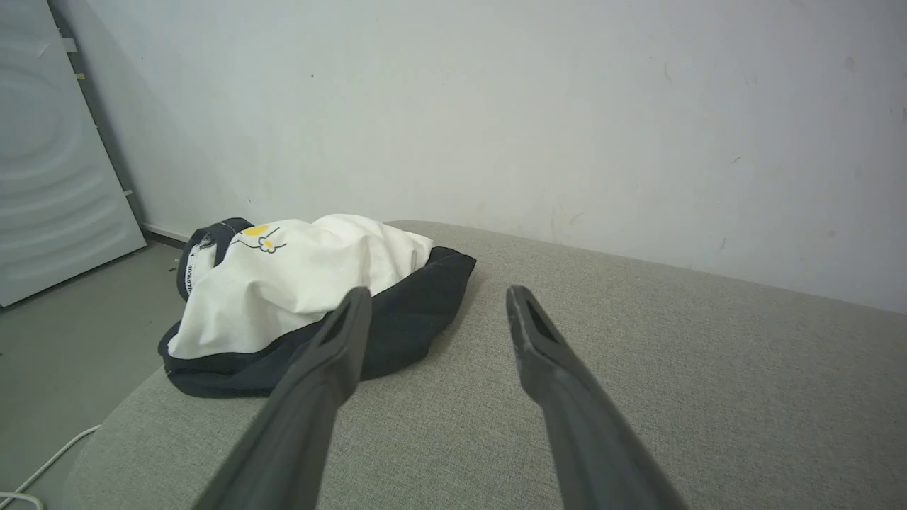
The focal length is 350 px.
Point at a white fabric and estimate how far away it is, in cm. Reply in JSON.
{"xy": [294, 263], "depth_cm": 31.7}
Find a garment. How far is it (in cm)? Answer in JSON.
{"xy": [417, 305], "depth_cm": 29.9}
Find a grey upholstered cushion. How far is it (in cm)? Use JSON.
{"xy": [751, 372], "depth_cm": 27.1}
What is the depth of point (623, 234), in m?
0.604
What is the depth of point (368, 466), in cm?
22.6
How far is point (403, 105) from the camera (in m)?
0.662
